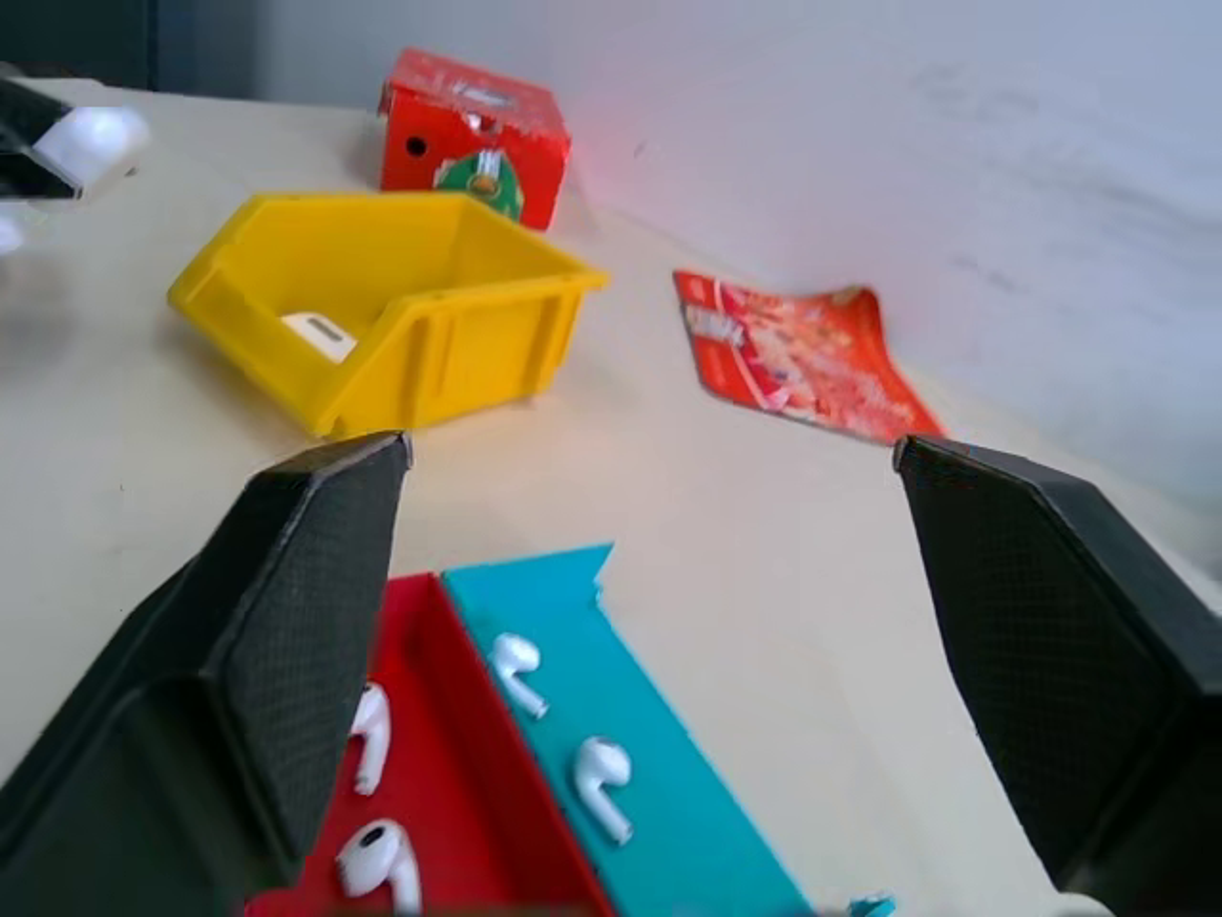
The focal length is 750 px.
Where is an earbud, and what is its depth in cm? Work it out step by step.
Pixel: (375, 858)
Endpoints: (340, 881), (414, 862)
Span in the image = sqrt((414 - 340)^2 + (881 - 862)^2) = 76 px
Actual span ≈ 1.9 cm
Distance = focal length * actual span / span in the image = 750 * 1.9 / 76 = 18.8 cm
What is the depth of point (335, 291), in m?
0.421
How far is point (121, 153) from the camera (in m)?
0.264
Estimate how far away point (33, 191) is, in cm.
25.8
